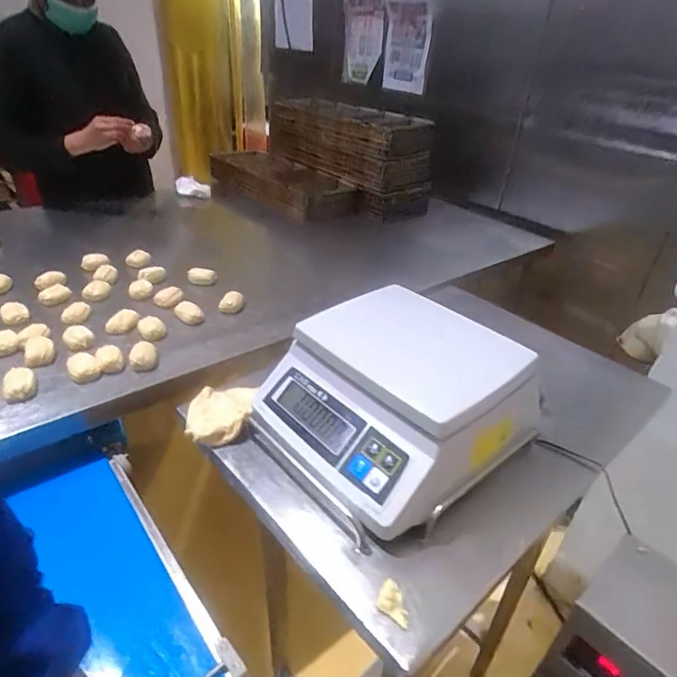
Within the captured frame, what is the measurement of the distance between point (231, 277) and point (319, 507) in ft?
5.811

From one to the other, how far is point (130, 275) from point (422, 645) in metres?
1.158

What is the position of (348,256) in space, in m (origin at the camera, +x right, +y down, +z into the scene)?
(0.039, -0.311, 1.839)

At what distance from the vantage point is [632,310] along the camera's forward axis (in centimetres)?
150.0

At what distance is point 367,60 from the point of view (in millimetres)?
2224

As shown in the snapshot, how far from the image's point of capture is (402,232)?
158.4 centimetres

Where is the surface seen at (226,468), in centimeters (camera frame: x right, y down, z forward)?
(-13.2, 15.3, 57.2)

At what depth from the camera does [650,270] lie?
139.6 cm

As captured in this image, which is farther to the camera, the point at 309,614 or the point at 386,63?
the point at 386,63

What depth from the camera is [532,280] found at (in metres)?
1.610

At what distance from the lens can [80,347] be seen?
0.876 metres

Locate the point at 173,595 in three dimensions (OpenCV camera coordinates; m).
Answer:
(-0.210, 0.326, 0.616)

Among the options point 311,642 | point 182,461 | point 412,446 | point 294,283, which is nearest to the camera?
point 412,446

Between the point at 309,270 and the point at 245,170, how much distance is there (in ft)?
1.544

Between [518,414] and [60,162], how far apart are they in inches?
65.38

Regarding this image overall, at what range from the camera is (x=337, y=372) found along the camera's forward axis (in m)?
0.551

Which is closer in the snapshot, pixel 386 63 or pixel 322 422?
pixel 322 422

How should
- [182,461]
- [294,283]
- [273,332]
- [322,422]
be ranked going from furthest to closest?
[294,283], [182,461], [273,332], [322,422]

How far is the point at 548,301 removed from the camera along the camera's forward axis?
1630mm

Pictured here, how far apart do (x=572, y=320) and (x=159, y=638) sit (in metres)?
1.504

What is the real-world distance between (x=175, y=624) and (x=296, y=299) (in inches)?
63.73

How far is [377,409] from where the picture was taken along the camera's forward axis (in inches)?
20.13

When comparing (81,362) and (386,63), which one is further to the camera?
(386,63)
